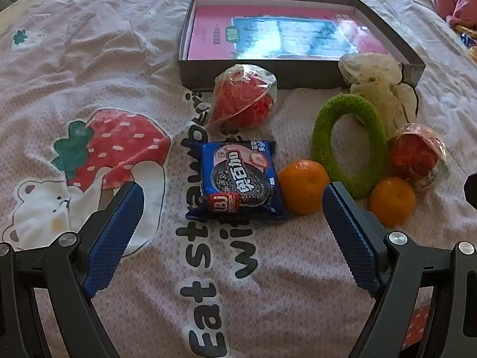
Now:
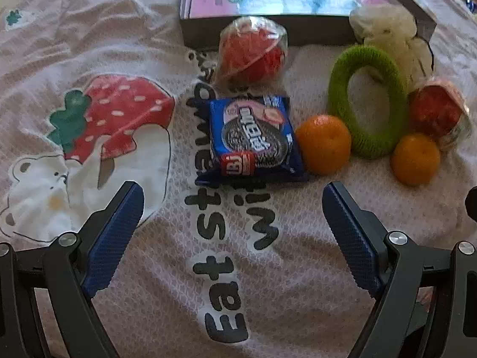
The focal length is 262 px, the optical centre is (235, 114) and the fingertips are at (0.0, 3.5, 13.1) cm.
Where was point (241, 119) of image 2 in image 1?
[229, 162]
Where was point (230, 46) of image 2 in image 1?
[223, 93]
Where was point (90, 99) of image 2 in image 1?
[92, 131]
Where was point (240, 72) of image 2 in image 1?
[231, 118]
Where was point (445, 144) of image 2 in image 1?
[422, 187]
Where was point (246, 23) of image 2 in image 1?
[238, 72]
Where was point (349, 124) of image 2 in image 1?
[329, 169]
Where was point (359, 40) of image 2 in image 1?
[347, 84]
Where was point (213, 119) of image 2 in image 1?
[204, 161]
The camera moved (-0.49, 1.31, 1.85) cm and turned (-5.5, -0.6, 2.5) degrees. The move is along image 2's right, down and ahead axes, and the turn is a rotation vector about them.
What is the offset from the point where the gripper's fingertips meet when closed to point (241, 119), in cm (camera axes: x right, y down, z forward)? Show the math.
In image 1: (229, 162)
Lens distortion: small
Without the rotation = (229, 162) rotated by (5.5, 0.6, -2.5) degrees = (233, 137)
Shift in y = 137 − 119 = 18 px
Pixels from centre = 137 − 114 = 23 px
Depth = (focal length × move down − pixels from centre × move ahead) / shift = (262 × 1.31 − 23 × 1.85) / 18 = (343.22 − 42.55) / 18 = 300.67 / 18 = 16.7 cm
Right of the camera = (x − centre x) × depth / focal length = (241 − 235) × 16.7 / 262 = 0.4 cm
Down from the camera = (y − centre y) × depth / focal length = (119 − 114) × 16.7 / 262 = 0.3 cm
From the fingertips = (right, down, depth) − fingertips = (0.4, 0.3, 16.7) − (0.0, 3.5, 13.1) = (0.4, -3.2, 3.6) cm
Would closing now pinch that exact spot? no
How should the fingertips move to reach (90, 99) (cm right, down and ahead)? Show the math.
In image 1: (92, 131)
Lens distortion: too large to triangulate
Depth ≈ 19.3 cm
Right of the camera ≈ -12.0 cm
Down from the camera ≈ -1.3 cm
From the fingertips = (right, down, depth) − fingertips = (-12.0, -1.3, 19.3) − (0.0, 3.5, 13.1) = (-12.0, -4.8, 6.2) cm
Would closing now pinch that exact spot? no
